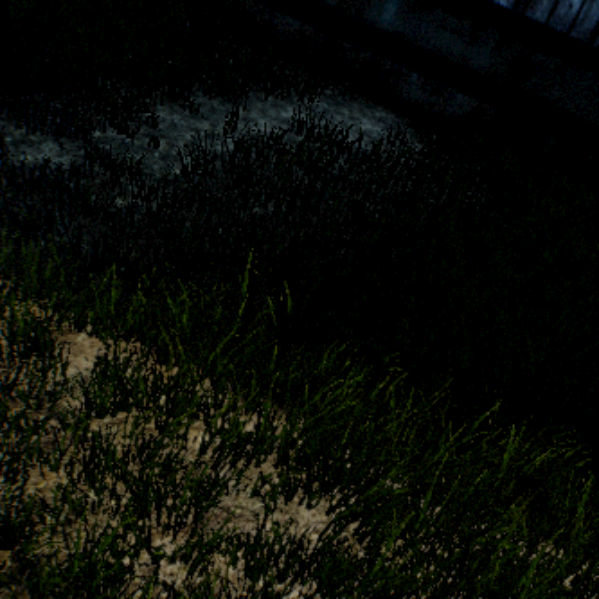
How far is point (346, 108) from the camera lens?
32.7 ft

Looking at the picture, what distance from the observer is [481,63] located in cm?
1053

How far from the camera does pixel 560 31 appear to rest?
31.7 feet

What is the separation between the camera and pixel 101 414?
3.60 metres

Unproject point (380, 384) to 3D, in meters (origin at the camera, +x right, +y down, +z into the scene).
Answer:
(0.60, 0.61, 4.07)

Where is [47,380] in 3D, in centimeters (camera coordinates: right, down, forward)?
(-156, 51, 380)

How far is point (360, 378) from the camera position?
4.00 meters

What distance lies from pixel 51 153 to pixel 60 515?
413 cm

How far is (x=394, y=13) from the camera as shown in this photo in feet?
35.2

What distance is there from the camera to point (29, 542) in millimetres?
2782

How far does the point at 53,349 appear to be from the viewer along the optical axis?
12.5ft

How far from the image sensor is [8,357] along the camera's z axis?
147 inches

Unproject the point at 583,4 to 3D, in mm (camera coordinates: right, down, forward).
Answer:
(4963, -5103, 9590)
